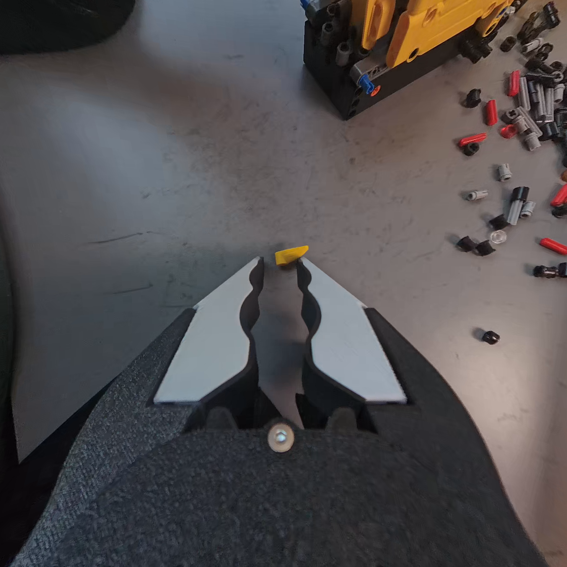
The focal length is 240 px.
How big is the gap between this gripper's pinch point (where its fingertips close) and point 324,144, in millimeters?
87

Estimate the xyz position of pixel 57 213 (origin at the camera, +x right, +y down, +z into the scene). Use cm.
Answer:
(-16.0, -4.9, 16.8)

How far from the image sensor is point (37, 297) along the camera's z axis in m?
0.16

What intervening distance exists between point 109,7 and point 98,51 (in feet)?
0.09

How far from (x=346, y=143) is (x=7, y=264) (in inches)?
9.85

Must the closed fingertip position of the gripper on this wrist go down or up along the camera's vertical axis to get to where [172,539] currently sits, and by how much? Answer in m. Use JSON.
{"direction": "down", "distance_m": 0.056}

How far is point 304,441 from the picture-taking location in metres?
0.05

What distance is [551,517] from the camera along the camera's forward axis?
0.13m

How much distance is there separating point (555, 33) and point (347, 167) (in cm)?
17.1

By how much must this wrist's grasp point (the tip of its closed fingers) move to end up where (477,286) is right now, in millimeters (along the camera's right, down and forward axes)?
(121, 16, -4)

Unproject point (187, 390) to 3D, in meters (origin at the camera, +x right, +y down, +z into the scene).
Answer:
(-0.026, 0.029, 0.065)

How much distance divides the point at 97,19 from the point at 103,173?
11.1cm

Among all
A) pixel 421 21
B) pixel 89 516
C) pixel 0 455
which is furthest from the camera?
pixel 0 455

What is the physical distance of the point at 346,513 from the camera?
1.63 inches

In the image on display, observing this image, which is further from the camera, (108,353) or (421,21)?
(108,353)

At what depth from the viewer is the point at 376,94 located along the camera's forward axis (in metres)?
0.16

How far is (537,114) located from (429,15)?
108 millimetres

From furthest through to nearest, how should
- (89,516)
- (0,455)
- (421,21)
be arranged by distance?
(0,455) > (421,21) > (89,516)

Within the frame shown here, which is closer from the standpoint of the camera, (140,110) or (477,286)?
(477,286)

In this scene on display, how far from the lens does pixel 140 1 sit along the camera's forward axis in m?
0.18

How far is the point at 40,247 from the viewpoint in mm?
166

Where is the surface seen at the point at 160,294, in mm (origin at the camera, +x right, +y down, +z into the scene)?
(-82, 7, 159)

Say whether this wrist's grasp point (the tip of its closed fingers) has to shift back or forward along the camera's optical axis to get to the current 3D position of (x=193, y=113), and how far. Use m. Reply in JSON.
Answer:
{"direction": "forward", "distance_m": 0.019}

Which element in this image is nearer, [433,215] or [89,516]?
[89,516]

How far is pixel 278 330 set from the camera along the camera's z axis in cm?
15.2

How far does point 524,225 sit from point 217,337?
0.20 m

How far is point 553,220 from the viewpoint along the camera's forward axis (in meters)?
0.15
